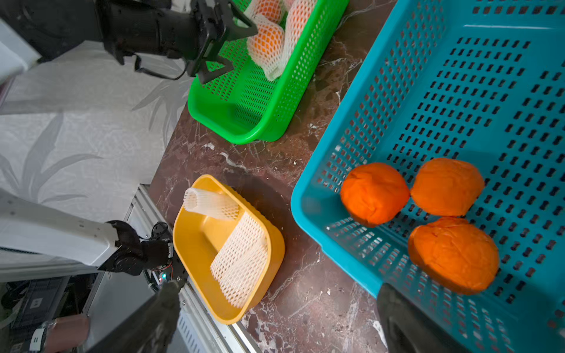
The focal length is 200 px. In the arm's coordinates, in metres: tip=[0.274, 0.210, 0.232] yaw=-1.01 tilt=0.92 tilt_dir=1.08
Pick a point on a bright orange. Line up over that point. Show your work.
Bright orange: pixel (375, 193)
Going straight down, the gripper lands at: (345, 267)
Gap right in the image ≈ 0.031 m
Gap up in the image ≈ 0.069 m
Image right, in the arm's axes = (cos(yaw), sin(yaw)) = (cos(-1.01), sin(-1.01)) = (0.532, -0.847)
Image up, in the arm's axes = (-sin(yaw), cos(yaw)) = (0.847, 0.532)
Move = gap right × image right + gap up × image up = 0.031 × (0.532, -0.847) + 0.069 × (0.847, 0.532) = (0.075, 0.010) m
New position = tip + move = (0.274, 0.210) + (0.075, 0.010) = (0.349, 0.220) m
Length of the move = √(0.075² + 0.010²) = 0.076 m
Lined up already (within 0.02 m)? 0.076 ≥ 0.02, so no
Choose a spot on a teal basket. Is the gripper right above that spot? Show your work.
Teal basket: pixel (458, 88)
Going straight down, the gripper lands at: (345, 267)
Gap right in the image ≈ 0.136 m
Gap up in the image ≈ 0.199 m
Image right, in the arm's axes = (cos(yaw), sin(yaw)) = (cos(-1.01), sin(-1.01)) = (0.532, -0.847)
Image up, in the arm's axes = (-sin(yaw), cos(yaw)) = (0.847, 0.532)
Move = gap right × image right + gap up × image up = 0.136 × (0.532, -0.847) + 0.199 × (0.847, 0.532) = (0.241, -0.009) m
New position = tip + move = (0.274, 0.210) + (0.241, -0.009) = (0.515, 0.201) m
Length of the move = √(0.241² + (-0.009)²) = 0.241 m
Lined up (within 0.02 m)? 0.241 ≥ 0.02, so no
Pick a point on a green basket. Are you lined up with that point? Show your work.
Green basket: pixel (246, 107)
Going straight down, the gripper lands at: (345, 267)
Gap right in the image ≈ -0.228 m
Gap up in the image ≈ 0.308 m
Image right, in the arm's axes = (cos(yaw), sin(yaw)) = (cos(-1.01), sin(-1.01)) = (0.532, -0.847)
Image up, in the arm's axes = (-sin(yaw), cos(yaw)) = (0.847, 0.532)
Move = gap right × image right + gap up × image up = -0.228 × (0.532, -0.847) + 0.308 × (0.847, 0.532) = (0.140, 0.357) m
New position = tip + move = (0.274, 0.210) + (0.140, 0.357) = (0.414, 0.567) m
Length of the move = √(0.140² + 0.357²) = 0.383 m
Lined up (within 0.02 m)? 0.383 ≥ 0.02, so no
